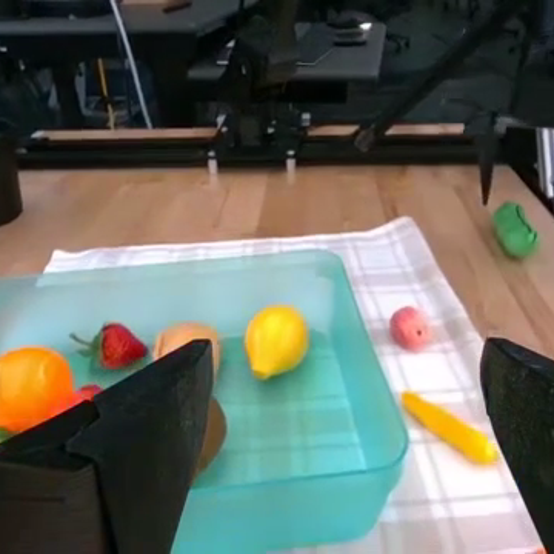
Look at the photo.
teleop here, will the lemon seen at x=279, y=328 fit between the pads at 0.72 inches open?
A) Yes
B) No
B
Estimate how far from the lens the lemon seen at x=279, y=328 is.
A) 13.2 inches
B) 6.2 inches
A
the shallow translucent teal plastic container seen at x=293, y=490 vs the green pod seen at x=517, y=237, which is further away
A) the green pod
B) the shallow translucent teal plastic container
A
